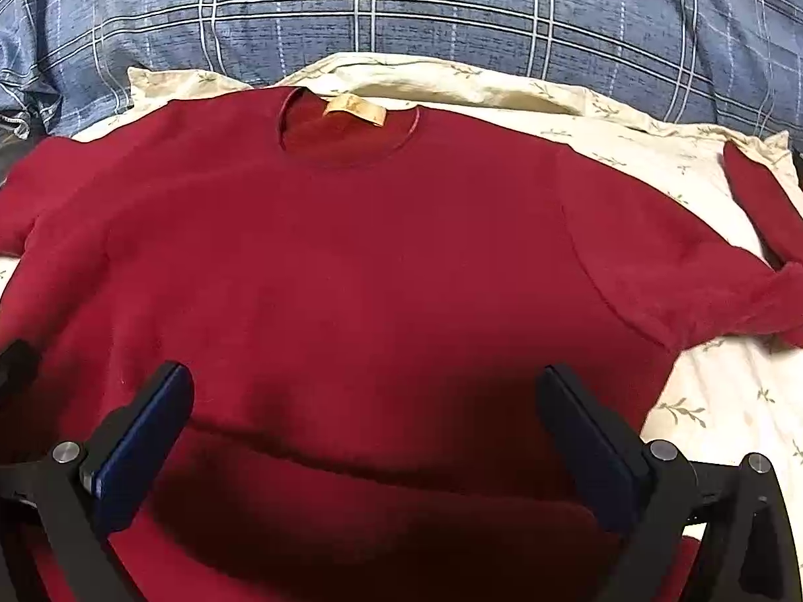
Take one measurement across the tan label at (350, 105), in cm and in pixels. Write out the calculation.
Real size ≈ 4.5 cm
Endpoints: (329, 101), (386, 114)
Size in the image = √((386 − 329)² + (114 − 101)²) = 58 px
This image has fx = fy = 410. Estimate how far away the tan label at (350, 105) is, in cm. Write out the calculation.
Distance from the camera = focal length × real size ÷ size in the image = 410 × 4.5 ÷ 58 = 31.8 cm
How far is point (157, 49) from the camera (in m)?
0.346
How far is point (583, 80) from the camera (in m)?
0.311
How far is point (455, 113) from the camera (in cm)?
28.7
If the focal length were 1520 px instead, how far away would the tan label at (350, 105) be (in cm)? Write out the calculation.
Distance from the camera = focal length × real size ÷ size in the image = 1520 × 4.5 ÷ 58 = 117.9 cm
